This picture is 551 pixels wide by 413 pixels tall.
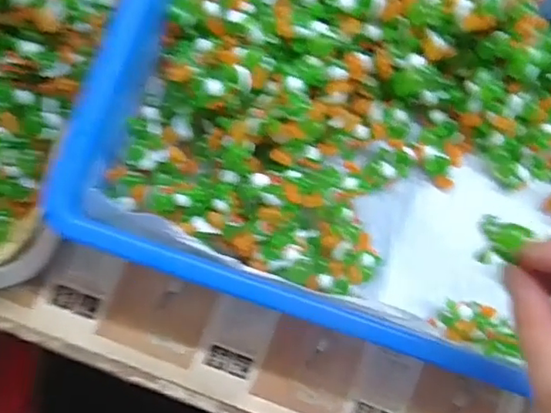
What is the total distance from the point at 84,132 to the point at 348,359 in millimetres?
200

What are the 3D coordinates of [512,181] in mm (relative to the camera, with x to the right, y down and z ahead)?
(153, -15, 358)

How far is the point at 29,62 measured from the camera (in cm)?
33.6

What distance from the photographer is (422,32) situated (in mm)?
323

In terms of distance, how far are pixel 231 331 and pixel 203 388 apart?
0.04 m

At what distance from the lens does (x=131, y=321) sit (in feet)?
1.15

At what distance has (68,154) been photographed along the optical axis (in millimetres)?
299

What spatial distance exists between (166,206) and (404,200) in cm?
14.4

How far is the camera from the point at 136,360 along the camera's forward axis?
34.7 centimetres

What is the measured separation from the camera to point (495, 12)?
1.034 feet

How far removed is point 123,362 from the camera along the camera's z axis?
0.35 metres

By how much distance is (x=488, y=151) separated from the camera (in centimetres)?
35.5

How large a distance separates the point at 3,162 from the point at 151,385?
14.8cm

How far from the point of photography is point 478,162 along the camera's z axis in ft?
1.18

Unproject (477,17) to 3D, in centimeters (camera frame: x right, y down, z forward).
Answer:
(11.2, -10.3, 31.4)

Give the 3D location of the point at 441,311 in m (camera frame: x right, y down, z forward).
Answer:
(0.105, 0.066, 0.350)
